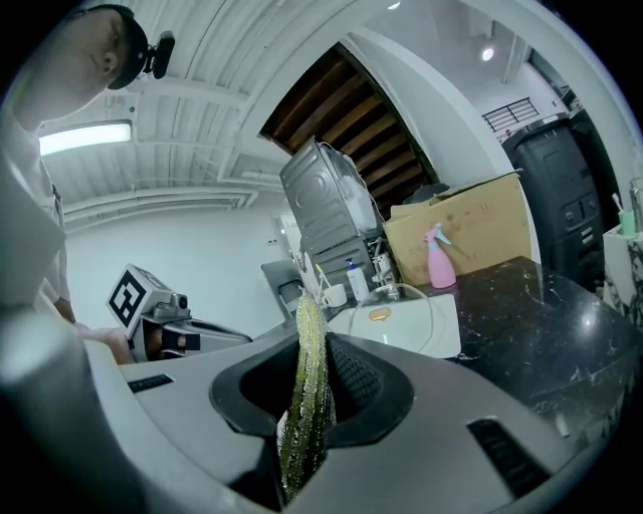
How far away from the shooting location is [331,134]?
1548 mm

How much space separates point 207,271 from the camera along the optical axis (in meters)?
1.813

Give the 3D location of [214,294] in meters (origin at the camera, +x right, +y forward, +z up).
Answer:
(-1.435, 1.778, -0.517)

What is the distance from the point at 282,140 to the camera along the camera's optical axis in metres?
1.626

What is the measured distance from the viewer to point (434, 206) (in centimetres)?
43.4

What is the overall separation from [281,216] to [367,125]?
221.3cm

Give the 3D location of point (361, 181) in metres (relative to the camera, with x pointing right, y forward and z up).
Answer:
(0.349, 1.203, 0.649)

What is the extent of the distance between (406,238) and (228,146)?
1.945 metres

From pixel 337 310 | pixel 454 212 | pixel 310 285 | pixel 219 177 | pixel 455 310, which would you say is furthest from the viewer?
pixel 310 285

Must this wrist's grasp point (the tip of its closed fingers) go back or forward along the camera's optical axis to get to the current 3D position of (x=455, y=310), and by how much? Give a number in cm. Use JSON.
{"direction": "forward", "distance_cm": 19.4}

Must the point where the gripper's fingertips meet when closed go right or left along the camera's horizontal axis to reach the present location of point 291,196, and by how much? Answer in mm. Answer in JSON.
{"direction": "left", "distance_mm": 239}

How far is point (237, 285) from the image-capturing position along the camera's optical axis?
203.7cm

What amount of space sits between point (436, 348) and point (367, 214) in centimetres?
93.1

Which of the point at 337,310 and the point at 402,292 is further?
the point at 337,310

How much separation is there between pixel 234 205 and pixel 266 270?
1271mm

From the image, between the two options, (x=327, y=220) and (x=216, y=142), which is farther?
(x=216, y=142)

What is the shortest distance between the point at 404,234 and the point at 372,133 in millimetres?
1703

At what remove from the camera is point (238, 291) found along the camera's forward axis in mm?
2015

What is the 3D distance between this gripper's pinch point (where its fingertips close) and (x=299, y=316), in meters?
0.013

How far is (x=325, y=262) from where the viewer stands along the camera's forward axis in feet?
3.866

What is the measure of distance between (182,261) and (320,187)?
6.606 feet

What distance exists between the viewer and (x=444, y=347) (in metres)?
0.214

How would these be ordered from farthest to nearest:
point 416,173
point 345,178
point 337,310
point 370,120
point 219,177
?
1. point 416,173
2. point 219,177
3. point 370,120
4. point 345,178
5. point 337,310

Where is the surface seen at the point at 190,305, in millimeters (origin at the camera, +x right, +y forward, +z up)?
(-1644, 1519, -623)

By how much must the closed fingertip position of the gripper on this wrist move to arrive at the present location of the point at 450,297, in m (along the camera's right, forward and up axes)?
(0.398, 0.259, -0.071)

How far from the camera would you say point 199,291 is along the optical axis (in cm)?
165.7

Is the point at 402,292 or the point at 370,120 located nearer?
the point at 402,292
